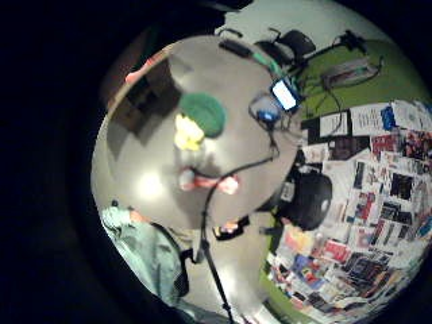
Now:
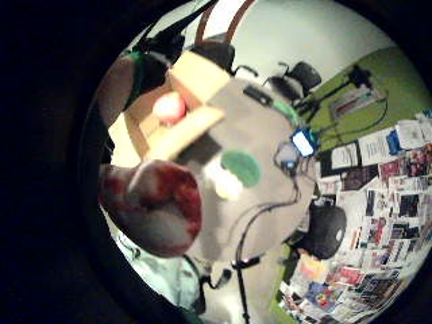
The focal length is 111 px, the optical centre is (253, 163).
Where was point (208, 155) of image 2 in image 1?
[170, 106]
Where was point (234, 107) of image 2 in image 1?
[205, 58]
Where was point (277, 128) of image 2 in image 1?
[255, 79]
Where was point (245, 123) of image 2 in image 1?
[215, 72]
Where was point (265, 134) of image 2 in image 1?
[238, 83]
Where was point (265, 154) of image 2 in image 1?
[238, 104]
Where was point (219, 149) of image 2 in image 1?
[181, 95]
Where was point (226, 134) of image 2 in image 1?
[193, 82]
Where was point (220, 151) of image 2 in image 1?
[182, 98]
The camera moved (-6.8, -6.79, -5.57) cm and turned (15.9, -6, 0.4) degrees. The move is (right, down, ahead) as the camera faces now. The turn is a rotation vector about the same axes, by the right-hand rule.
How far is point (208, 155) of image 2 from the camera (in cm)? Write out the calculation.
In image 1: (170, 106)
Lens distortion: too large to triangulate
Depth ≈ 35.4 cm
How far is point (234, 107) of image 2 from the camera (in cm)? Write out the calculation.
In image 1: (205, 58)
Lens distortion: too large to triangulate
Depth ≈ 44.2 cm
